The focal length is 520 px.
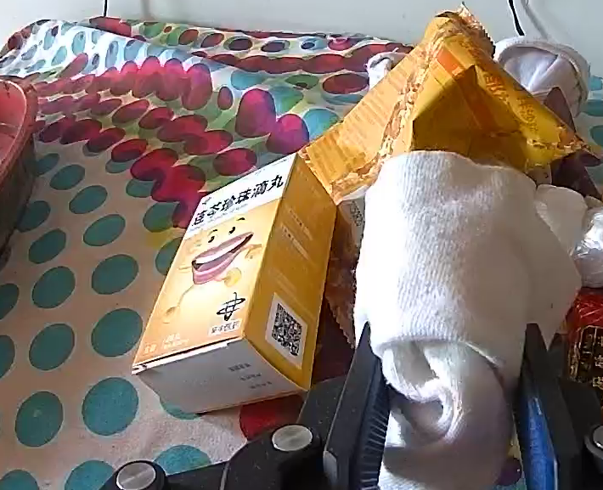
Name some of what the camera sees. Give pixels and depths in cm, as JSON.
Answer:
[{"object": "rolled white sock", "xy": [452, 299], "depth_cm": 9.5}, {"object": "yellow box", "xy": [239, 283], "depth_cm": 15.6}, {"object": "dotted tablecloth", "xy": [26, 308], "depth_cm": 22.7}]

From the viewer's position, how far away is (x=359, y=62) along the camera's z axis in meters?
0.36

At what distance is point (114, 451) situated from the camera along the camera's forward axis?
0.17 metres

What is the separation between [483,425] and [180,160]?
245 millimetres

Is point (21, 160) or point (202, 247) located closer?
point (202, 247)

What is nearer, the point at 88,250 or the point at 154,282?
the point at 154,282

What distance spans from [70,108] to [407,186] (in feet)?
1.16

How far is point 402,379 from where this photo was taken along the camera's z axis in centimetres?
9.5

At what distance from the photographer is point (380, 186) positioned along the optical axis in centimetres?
12.5

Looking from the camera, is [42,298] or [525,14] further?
[525,14]

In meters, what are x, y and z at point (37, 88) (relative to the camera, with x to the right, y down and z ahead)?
(-0.255, -0.133, 0.430)

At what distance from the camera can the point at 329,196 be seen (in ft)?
0.68

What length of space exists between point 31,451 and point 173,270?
9.3cm

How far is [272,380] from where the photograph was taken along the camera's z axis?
0.15 m

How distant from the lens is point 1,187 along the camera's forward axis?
9.54 inches

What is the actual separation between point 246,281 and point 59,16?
596 mm

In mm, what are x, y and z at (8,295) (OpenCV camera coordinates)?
(-151, 27, 235)

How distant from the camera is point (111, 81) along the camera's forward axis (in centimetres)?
40.1
